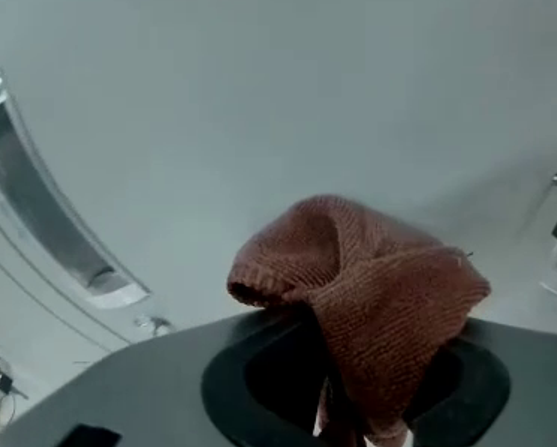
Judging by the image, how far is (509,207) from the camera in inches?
3.80

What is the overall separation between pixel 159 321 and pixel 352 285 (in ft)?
0.359

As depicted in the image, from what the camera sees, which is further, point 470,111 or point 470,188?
point 470,188

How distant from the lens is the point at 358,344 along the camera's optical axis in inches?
3.08

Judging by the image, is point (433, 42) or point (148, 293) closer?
point (433, 42)

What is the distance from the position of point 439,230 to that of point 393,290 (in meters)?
0.052

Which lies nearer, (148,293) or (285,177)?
(285,177)

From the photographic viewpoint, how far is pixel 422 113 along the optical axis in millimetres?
60

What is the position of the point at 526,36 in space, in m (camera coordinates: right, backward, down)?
(0.090, -0.034, -0.071)

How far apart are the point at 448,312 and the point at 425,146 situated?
0.207 feet

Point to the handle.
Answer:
(36, 191)

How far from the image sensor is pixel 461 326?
0.063m

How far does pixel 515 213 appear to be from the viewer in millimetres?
101

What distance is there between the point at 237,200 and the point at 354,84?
0.180 feet

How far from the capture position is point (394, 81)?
0.055 m

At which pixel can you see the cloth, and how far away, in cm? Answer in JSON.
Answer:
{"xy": [366, 291], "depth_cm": 8.0}

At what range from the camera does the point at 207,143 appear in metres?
0.070

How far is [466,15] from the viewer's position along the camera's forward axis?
0.037 metres

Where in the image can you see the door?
(310, 3)

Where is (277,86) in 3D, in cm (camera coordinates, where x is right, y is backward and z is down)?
(-0.2, -5.9, -3.9)
